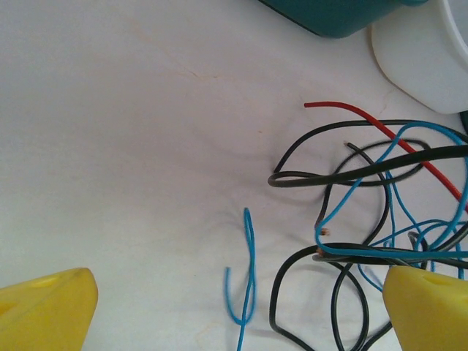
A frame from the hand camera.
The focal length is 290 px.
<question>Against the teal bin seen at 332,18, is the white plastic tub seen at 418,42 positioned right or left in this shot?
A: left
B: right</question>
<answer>B: right</answer>
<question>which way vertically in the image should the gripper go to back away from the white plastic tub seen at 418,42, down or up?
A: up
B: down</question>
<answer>B: down</answer>
